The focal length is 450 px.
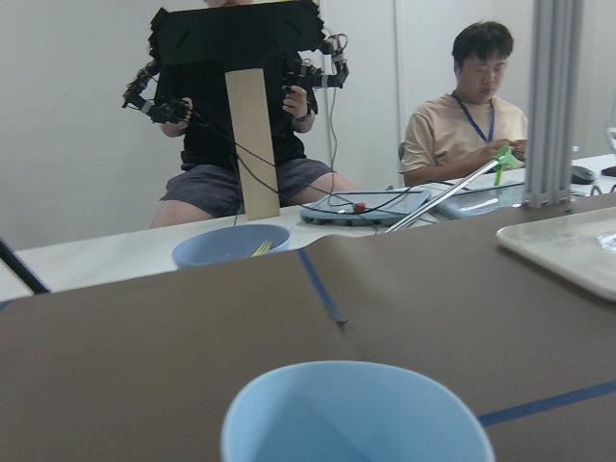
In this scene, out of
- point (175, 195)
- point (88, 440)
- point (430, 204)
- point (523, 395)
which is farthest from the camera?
point (175, 195)

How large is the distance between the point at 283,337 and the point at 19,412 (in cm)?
28.6

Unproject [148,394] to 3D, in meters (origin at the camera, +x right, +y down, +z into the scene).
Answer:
(-0.163, 0.163, 0.455)

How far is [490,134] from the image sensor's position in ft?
4.582

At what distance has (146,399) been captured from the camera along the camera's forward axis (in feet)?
1.466

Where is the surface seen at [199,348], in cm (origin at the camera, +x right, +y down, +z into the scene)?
(-12.7, 13.5, 52.3)

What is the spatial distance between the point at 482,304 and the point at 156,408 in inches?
14.07

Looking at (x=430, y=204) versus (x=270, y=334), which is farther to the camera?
(x=430, y=204)

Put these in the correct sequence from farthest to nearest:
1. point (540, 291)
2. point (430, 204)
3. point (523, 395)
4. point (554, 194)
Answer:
point (430, 204) > point (554, 194) > point (540, 291) > point (523, 395)

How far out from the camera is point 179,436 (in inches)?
15.18

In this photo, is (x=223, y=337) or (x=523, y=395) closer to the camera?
(x=523, y=395)

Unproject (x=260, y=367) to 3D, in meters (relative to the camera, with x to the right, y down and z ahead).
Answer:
(-0.050, 0.138, 0.464)

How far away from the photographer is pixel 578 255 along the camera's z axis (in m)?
0.564

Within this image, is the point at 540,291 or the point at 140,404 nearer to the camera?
the point at 140,404

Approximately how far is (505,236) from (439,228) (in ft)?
0.392

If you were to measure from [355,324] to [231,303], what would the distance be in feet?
0.642

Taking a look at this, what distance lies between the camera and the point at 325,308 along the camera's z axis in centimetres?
56.2

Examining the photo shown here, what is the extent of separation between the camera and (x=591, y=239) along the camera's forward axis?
0.600 m

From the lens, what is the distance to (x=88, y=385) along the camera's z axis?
493 millimetres

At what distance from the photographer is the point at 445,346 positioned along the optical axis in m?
0.440

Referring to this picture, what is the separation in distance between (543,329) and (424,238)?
30.1 cm

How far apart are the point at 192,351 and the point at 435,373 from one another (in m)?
0.275

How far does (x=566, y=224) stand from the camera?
2.159ft
